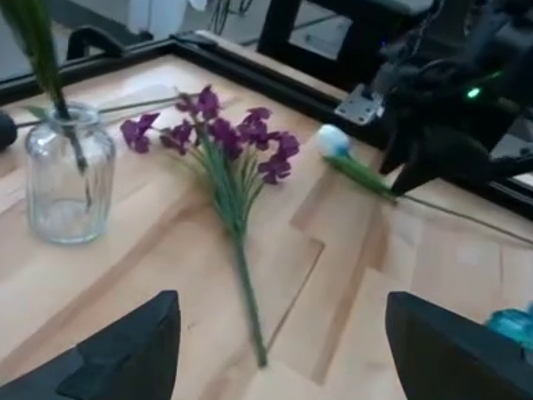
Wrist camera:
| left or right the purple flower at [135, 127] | left |
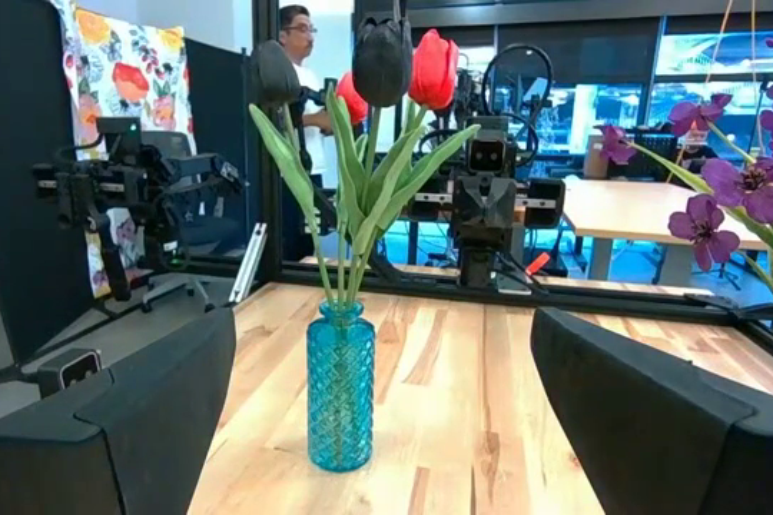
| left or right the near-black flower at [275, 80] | left |
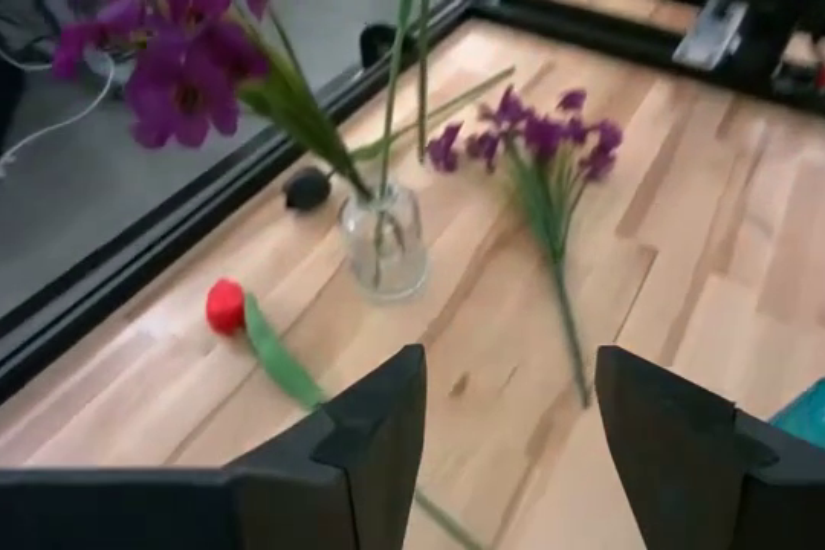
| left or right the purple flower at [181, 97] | left |
